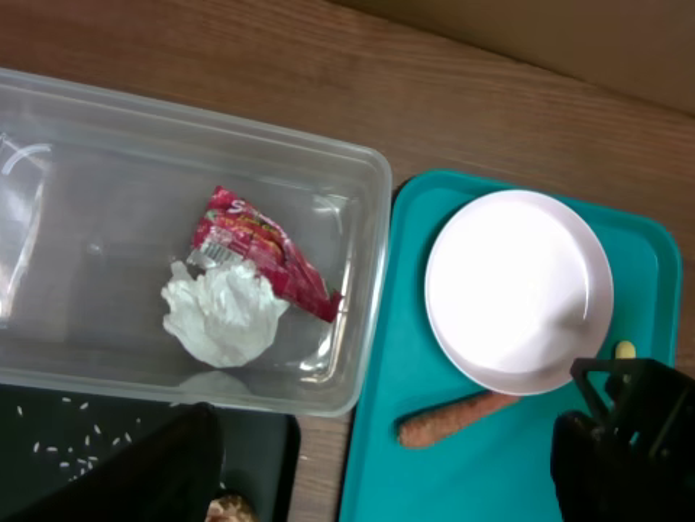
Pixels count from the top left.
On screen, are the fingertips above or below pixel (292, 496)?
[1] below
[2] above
2

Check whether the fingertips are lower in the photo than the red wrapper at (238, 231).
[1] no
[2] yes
2

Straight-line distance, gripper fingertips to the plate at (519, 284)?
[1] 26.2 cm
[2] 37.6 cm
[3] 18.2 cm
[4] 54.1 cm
2

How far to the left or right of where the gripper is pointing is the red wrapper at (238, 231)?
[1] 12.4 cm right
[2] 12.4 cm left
2

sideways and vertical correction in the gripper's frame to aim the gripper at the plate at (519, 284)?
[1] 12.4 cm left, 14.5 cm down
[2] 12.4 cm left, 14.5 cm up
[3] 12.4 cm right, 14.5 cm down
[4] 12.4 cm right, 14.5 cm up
3

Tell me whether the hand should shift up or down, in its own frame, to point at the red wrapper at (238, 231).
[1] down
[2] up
1

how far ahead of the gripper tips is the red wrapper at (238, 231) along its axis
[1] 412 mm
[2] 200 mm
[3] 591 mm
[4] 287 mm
4

